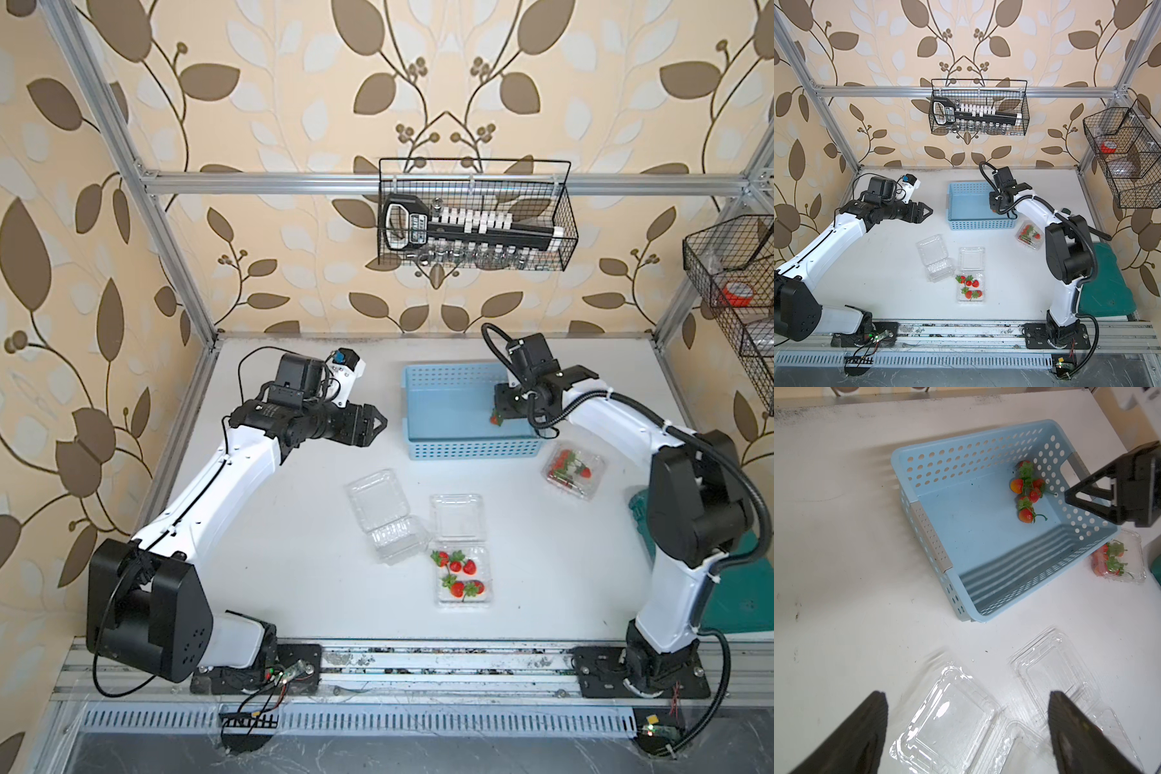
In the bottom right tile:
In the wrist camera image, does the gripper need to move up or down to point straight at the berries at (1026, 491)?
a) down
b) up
b
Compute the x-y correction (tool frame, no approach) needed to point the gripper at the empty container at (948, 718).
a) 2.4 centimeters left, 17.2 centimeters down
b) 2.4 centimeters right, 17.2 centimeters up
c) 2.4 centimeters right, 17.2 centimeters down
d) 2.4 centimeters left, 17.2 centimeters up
a
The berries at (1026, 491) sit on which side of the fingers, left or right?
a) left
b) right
b
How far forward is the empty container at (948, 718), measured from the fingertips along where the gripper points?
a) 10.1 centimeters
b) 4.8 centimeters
a
